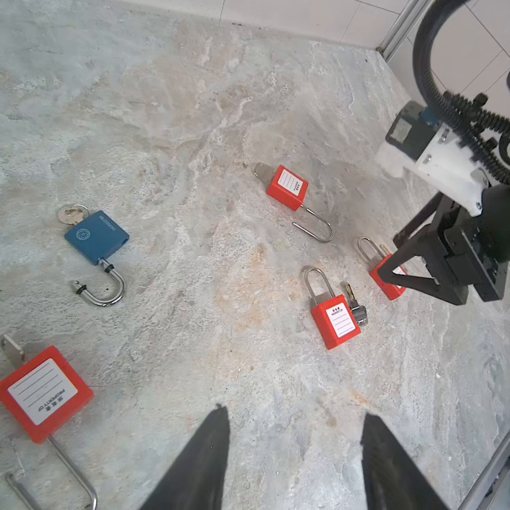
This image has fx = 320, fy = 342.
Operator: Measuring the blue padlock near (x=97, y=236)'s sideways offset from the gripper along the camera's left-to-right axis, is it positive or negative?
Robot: Negative.
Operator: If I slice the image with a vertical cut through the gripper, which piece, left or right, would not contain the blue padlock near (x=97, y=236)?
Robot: Right.
